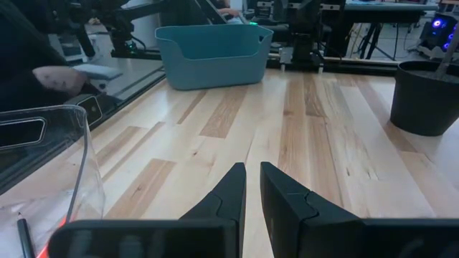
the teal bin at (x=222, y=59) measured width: 24 centimetres
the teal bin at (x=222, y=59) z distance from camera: 52 centimetres
